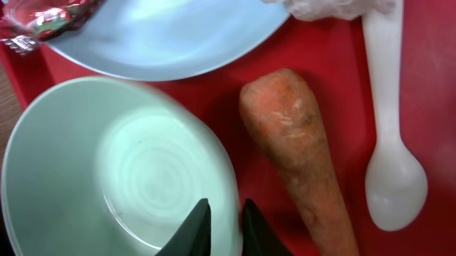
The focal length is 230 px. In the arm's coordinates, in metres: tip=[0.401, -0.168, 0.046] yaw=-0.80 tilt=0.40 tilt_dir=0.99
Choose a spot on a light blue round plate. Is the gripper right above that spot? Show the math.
Light blue round plate: pixel (171, 35)
Going straight down, the gripper lands at: (234, 177)
Offset right in the picture ≈ -0.037 m
Offset up in the picture ≈ 0.084 m
Picture right, in the arm's axes = (cos(yaw), sin(yaw)) = (cos(-0.80), sin(-0.80)) = (0.697, -0.717)
Picture up, in the arm's axes = (-sin(yaw), cos(yaw)) = (0.717, 0.697)
Move = offset right · picture right + offset up · picture up = -0.037 · (0.697, -0.717) + 0.084 · (0.717, 0.697) = (0.034, 0.085) m
New position = tip + move = (0.401, -0.168) + (0.034, 0.085) = (0.435, -0.083) m
Length of the move = √(0.034² + 0.085²) = 0.092 m
Lined up (within 0.02 m)? 0.092 ≥ 0.02, so no
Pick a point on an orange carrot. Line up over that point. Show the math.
Orange carrot: pixel (306, 156)
Going straight down, the gripper lands at: (234, 177)
Offset right in the picture ≈ 0.036 m
Offset up in the picture ≈ 0.020 m
Picture right, in the arm's axes = (cos(yaw), sin(yaw)) = (cos(-0.80), sin(-0.80)) = (0.697, -0.717)
Picture up, in the arm's axes = (-sin(yaw), cos(yaw)) = (0.717, 0.697)
Move = offset right · picture right + offset up · picture up = 0.036 · (0.697, -0.717) + 0.020 · (0.717, 0.697) = (0.039, -0.012) m
New position = tip + move = (0.401, -0.168) + (0.039, -0.012) = (0.440, -0.180) m
Length of the move = √(0.039² + (-0.012)²) = 0.041 m
Lined up to begin with (within 0.02 m)? 0.041 ≥ 0.02, so no
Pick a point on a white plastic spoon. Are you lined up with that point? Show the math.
White plastic spoon: pixel (388, 142)
Going straight down, the gripper lands at: (234, 177)
Offset right in the picture ≈ 0.089 m
Offset up in the picture ≈ 0.024 m
Picture right, in the arm's axes = (cos(yaw), sin(yaw)) = (cos(-0.80), sin(-0.80)) = (0.697, -0.717)
Picture up, in the arm's axes = (-sin(yaw), cos(yaw)) = (0.717, 0.697)
Move = offset right · picture right + offset up · picture up = 0.089 · (0.697, -0.717) + 0.024 · (0.717, 0.697) = (0.079, -0.047) m
New position = tip + move = (0.401, -0.168) + (0.079, -0.047) = (0.480, -0.215) m
Length of the move = √(0.079² + (-0.047)²) = 0.092 m
Lined up (within 0.02 m)? 0.092 ≥ 0.02, so no
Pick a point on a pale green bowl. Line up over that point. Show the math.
Pale green bowl: pixel (107, 177)
Going straight down, the gripper lands at: (234, 177)
Offset right in the picture ≈ -0.074 m
Offset up in the picture ≈ 0.001 m
Picture right, in the arm's axes = (cos(yaw), sin(yaw)) = (cos(-0.80), sin(-0.80)) = (0.697, -0.717)
Picture up, in the arm's axes = (-sin(yaw), cos(yaw)) = (0.717, 0.697)
Move = offset right · picture right + offset up · picture up = -0.074 · (0.697, -0.717) + 0.001 · (0.717, 0.697) = (-0.051, 0.054) m
New position = tip + move = (0.401, -0.168) + (-0.051, 0.054) = (0.350, -0.114) m
Length of the move = √((-0.051)² + 0.054²) = 0.074 m
Lined up to begin with (within 0.02 m)? 0.074 ≥ 0.02, so no
